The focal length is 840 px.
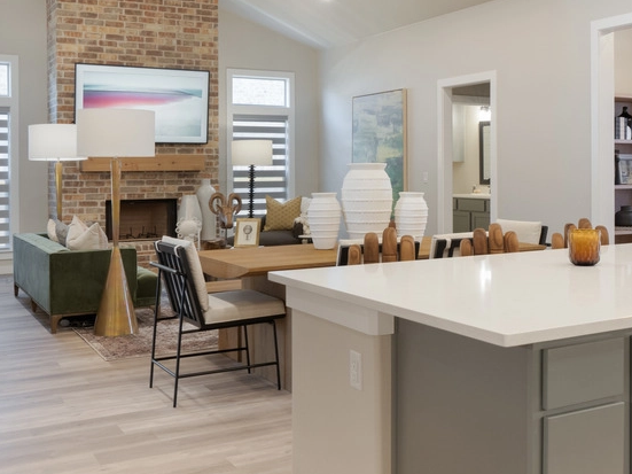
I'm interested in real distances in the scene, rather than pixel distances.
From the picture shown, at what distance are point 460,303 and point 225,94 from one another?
28.9ft

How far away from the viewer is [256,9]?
403 inches

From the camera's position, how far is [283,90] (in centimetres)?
1087

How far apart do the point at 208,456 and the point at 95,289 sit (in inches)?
114

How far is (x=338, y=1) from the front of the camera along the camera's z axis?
28.9 feet

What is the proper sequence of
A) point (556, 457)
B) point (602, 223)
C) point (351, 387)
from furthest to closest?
point (602, 223) → point (351, 387) → point (556, 457)

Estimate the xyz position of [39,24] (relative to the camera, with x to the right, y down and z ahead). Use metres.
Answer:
(-3.11, -2.42, 9.72)

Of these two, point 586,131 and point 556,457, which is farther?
point 586,131

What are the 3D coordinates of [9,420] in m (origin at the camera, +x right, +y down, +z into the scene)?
(-1.40, 0.85, 4.04)

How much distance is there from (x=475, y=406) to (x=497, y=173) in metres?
5.79

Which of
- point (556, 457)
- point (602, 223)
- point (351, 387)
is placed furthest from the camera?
point (602, 223)

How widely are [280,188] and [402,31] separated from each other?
2.92 meters

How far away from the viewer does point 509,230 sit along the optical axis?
201 inches

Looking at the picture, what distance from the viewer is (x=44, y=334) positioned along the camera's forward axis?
607 cm

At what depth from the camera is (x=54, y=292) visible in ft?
19.6

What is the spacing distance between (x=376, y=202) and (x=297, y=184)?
6.94 metres

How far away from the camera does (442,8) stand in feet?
26.3

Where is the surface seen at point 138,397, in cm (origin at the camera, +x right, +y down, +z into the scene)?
(-88, 81, 434)

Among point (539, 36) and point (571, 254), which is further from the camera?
point (539, 36)

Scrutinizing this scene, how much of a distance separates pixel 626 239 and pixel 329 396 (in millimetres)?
5023

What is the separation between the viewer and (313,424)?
261cm

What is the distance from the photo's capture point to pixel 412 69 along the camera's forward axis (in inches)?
344
